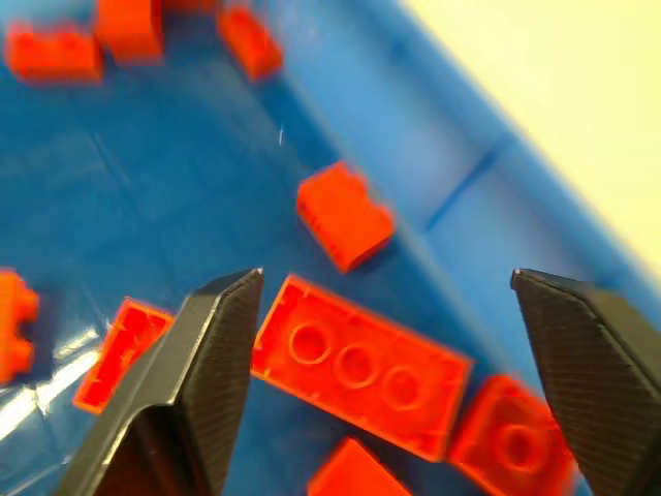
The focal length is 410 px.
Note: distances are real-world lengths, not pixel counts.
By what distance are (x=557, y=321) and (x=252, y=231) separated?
110mm

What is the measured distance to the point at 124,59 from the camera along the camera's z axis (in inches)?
7.16

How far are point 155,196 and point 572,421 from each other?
151 millimetres

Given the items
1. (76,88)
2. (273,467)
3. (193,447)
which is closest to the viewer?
(193,447)

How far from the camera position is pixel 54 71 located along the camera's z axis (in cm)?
17.0

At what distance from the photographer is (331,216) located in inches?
6.02

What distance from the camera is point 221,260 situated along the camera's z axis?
0.501 feet

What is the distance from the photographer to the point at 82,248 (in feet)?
0.480

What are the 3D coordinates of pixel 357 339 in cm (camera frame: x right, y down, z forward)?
(1.0, 2.8, 12.5)

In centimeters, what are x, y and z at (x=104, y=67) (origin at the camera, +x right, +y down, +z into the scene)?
(-9.8, -8.0, 17.8)

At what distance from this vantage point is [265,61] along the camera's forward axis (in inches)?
7.42

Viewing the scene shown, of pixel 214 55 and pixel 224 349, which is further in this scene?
pixel 214 55

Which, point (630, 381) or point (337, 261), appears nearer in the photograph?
point (630, 381)

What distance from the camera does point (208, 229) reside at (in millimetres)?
158

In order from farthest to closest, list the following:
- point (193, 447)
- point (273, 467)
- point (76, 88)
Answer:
point (76, 88), point (273, 467), point (193, 447)

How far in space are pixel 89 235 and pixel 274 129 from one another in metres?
0.086

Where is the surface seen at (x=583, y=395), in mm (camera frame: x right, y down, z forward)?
(47, 27, 73)

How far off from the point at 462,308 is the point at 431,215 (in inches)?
1.51

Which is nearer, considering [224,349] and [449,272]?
[224,349]

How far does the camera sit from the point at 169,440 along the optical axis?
0.060 m

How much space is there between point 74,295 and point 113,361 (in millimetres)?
31

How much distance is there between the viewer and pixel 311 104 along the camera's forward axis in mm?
184

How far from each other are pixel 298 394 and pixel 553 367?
0.220ft
